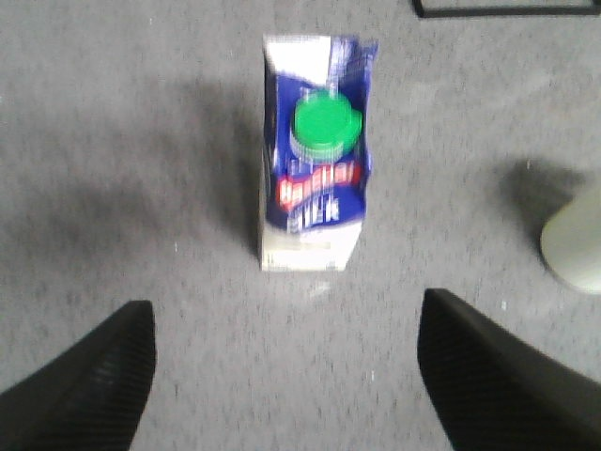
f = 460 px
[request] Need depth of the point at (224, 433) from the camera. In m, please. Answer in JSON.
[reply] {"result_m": 0.360}
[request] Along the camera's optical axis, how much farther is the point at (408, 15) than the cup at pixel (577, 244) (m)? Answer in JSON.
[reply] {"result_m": 0.187}
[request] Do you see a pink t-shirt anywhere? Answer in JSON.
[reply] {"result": false}
